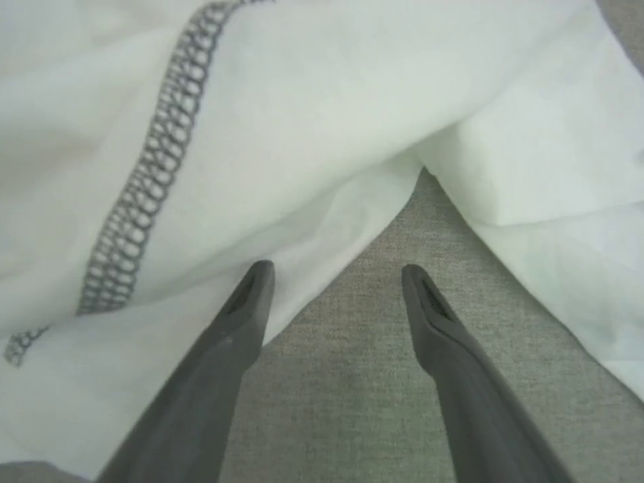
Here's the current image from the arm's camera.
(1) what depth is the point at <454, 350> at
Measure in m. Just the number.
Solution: 0.074
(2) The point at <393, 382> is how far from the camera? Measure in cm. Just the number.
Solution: 11.1
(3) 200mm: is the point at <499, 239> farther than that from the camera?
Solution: no
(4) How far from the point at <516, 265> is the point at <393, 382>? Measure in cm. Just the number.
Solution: 6.1
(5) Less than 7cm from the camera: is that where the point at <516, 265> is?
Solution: no
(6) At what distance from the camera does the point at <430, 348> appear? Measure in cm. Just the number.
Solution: 8.3
